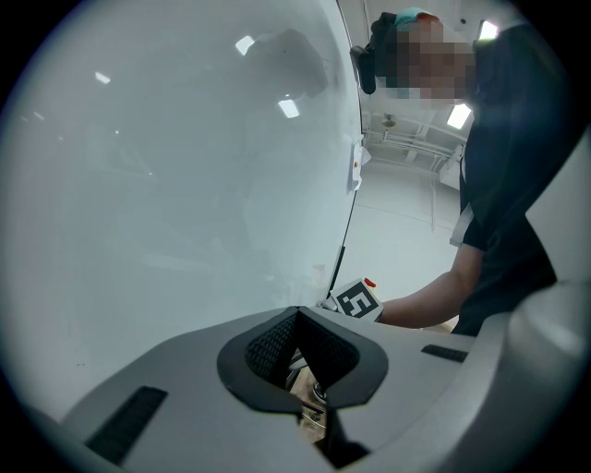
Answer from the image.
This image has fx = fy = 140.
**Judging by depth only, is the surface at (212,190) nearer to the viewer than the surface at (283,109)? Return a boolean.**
True

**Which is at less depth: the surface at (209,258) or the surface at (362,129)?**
The surface at (209,258)

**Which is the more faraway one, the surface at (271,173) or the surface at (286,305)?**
The surface at (286,305)

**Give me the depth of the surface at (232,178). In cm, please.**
Approximately 8.9 cm

